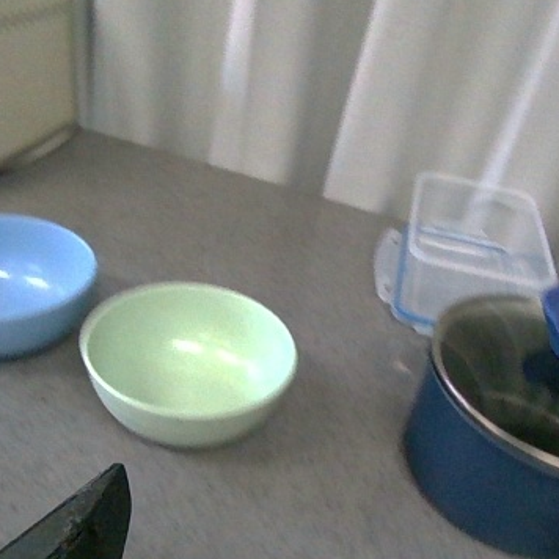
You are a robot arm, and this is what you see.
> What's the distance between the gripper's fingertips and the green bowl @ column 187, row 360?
37.1 cm
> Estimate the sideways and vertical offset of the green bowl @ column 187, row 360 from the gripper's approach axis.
left by 10.8 cm, then down by 17.0 cm
